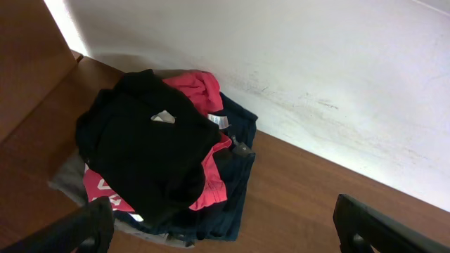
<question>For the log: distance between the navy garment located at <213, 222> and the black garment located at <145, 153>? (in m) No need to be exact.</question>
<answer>0.16 m</answer>
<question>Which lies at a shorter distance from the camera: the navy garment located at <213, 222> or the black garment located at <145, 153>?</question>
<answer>The black garment</answer>
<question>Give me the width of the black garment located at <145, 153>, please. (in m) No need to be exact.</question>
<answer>0.21 m</answer>
